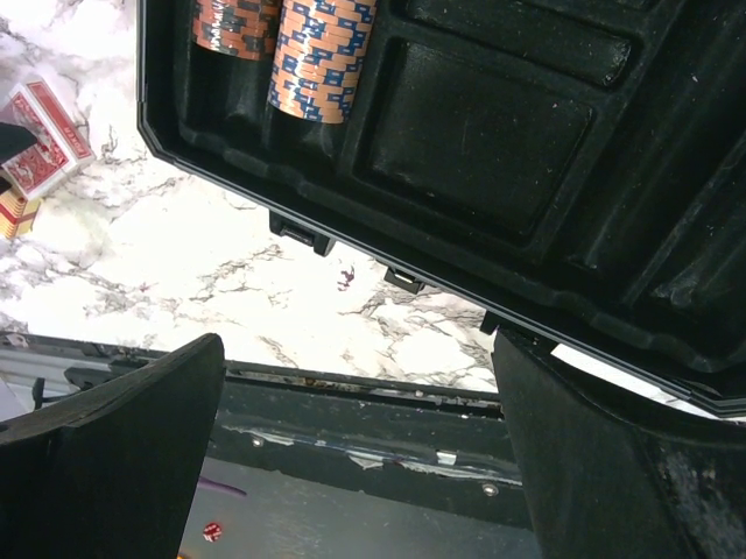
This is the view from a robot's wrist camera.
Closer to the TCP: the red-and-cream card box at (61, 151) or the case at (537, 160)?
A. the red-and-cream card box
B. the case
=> B.
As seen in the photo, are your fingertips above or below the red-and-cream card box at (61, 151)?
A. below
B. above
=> A.
